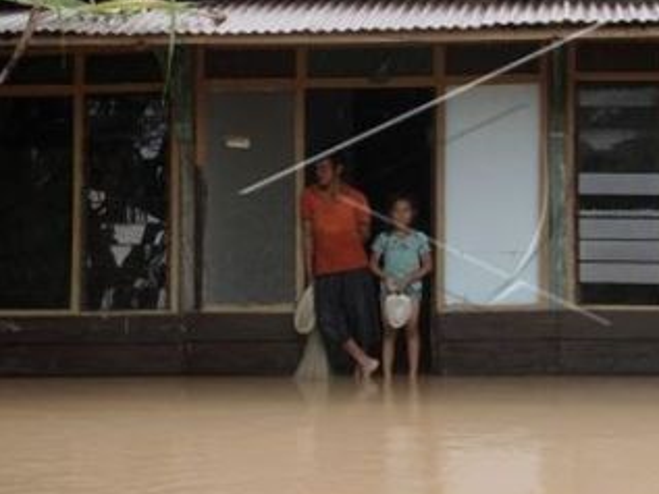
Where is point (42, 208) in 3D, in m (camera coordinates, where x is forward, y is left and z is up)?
(10.26, 1.98, 0.27)

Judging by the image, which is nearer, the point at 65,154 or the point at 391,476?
the point at 391,476

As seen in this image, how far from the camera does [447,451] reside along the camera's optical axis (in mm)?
7224

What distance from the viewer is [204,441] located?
765 cm

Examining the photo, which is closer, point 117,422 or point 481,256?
point 117,422

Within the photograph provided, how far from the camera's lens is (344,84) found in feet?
33.0

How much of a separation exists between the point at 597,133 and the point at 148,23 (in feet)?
10.2

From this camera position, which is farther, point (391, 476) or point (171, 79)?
point (171, 79)

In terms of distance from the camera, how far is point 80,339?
1019 centimetres

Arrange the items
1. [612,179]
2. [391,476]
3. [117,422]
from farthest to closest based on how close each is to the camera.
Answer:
[612,179]
[117,422]
[391,476]

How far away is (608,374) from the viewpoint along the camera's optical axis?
9689mm

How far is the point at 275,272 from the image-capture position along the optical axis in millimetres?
10129

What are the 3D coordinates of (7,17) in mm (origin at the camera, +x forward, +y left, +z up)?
(9029, 1964, 1406)

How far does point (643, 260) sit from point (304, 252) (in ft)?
7.51

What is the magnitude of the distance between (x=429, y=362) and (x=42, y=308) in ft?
8.85

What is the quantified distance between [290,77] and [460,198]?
4.72ft

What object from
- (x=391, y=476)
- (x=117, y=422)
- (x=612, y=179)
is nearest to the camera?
(x=391, y=476)

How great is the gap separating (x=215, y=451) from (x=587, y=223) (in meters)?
3.56

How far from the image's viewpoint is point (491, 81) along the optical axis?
986cm

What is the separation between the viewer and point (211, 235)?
33.3 feet

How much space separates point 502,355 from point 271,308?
162cm

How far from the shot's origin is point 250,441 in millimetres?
7624

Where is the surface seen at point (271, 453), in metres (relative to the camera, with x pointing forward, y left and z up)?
(7.26, 0.28, -1.01)
